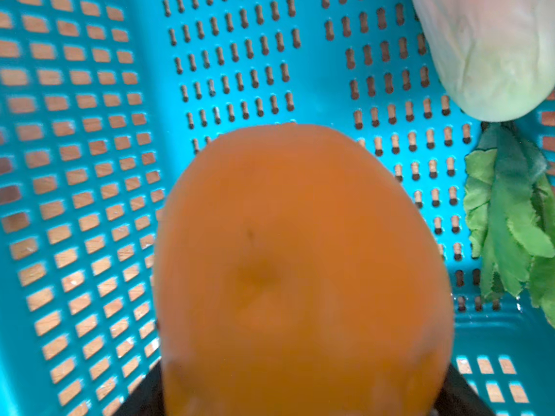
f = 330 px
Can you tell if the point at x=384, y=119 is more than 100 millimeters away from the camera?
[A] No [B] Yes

B

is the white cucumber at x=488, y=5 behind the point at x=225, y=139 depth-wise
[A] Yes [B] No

A

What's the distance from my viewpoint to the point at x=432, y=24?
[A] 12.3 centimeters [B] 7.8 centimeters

A

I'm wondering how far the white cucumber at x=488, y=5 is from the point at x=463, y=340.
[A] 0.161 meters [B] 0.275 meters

A

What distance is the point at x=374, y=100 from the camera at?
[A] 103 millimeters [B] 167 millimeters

B

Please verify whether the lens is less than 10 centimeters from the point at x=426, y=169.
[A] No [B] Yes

A

